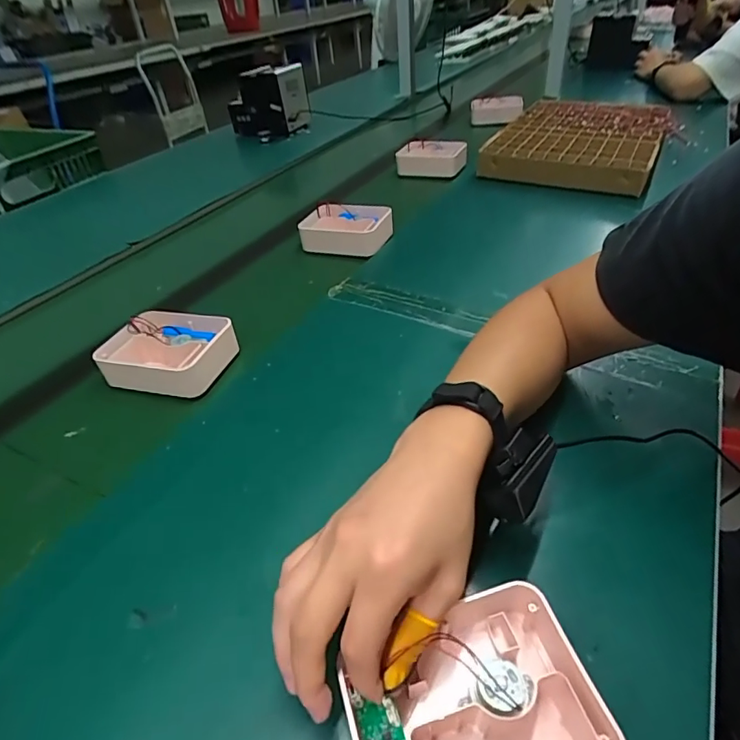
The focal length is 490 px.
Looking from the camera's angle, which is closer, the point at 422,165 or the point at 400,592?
the point at 400,592

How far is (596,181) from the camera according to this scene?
81.0 centimetres

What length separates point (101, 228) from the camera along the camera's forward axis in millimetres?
1418

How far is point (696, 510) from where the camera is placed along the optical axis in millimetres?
385

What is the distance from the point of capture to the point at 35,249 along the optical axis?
0.880m

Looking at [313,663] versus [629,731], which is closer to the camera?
[313,663]

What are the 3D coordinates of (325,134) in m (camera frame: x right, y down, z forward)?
(-0.112, -0.594, 1.233)

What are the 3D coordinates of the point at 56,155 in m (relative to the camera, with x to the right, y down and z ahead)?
(-0.721, -0.493, 1.124)

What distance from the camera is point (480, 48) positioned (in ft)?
6.529

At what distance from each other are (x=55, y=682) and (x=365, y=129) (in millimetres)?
1288

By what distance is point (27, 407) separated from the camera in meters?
0.526

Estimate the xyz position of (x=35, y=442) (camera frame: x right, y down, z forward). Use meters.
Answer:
(-0.329, 0.072, 0.480)

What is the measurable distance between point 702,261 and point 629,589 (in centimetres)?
23.6

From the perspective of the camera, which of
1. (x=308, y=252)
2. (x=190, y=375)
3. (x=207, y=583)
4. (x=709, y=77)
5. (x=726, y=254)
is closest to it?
(x=726, y=254)

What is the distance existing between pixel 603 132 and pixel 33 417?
102.1cm

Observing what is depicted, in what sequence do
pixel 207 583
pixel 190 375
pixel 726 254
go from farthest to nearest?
pixel 190 375, pixel 207 583, pixel 726 254

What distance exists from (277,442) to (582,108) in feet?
3.370

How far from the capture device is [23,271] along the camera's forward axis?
77.9cm

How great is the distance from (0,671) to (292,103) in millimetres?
1224

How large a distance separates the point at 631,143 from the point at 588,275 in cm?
62.8

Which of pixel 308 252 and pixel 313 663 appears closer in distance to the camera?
pixel 313 663

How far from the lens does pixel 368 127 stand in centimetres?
128.6

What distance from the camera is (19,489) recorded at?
43.4 centimetres
